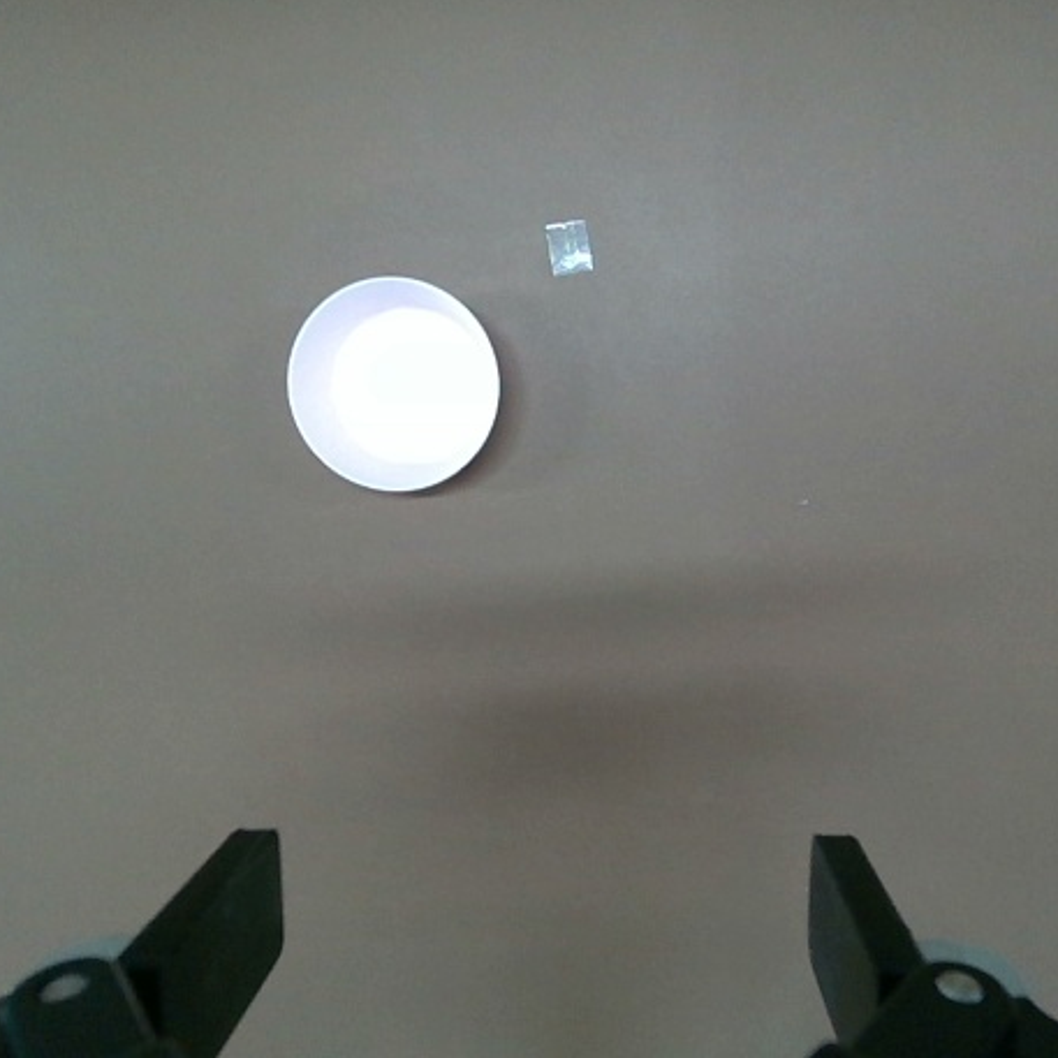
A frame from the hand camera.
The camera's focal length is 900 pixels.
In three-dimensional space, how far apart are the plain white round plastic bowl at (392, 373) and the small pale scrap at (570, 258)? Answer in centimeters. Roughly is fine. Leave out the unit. 13
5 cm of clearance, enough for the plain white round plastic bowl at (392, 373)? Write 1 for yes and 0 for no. 0
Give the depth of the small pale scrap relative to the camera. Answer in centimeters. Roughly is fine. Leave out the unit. 53
